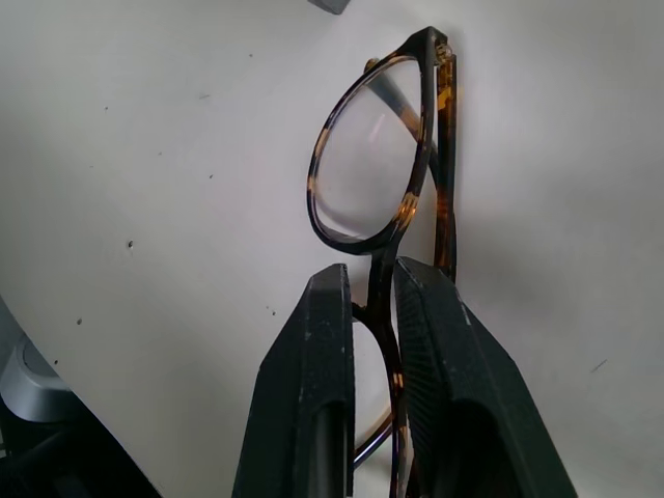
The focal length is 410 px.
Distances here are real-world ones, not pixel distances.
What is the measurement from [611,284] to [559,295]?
0.012 meters

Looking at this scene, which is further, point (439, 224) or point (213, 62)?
point (213, 62)

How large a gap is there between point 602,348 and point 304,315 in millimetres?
76

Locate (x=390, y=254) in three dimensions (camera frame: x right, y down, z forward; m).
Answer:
(0.016, 0.002, 0.105)

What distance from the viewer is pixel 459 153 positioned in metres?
0.113

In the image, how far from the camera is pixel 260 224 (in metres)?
0.140

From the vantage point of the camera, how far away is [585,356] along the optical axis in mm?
99

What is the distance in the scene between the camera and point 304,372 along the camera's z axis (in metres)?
0.062

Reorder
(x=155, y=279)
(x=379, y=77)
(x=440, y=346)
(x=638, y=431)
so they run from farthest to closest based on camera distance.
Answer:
(x=155, y=279) → (x=379, y=77) → (x=638, y=431) → (x=440, y=346)

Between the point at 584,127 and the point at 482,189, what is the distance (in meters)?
0.029

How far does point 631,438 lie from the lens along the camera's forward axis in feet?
0.307

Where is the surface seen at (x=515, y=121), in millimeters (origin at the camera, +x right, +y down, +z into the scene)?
(50, -34, 109)

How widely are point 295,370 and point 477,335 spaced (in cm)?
3.0

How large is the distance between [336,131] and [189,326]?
8.7 cm

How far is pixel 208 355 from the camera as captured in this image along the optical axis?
145 mm

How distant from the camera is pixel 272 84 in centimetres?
14.4

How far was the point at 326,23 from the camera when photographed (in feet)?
0.447

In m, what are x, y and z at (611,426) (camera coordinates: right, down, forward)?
(0.067, 0.042, 0.095)

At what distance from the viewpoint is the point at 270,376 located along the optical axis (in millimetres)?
65

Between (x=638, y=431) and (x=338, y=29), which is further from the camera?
(x=338, y=29)

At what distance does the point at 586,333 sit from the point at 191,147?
0.143m

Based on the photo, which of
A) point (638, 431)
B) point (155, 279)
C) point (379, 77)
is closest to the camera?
point (638, 431)

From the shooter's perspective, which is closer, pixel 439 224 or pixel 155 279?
pixel 439 224
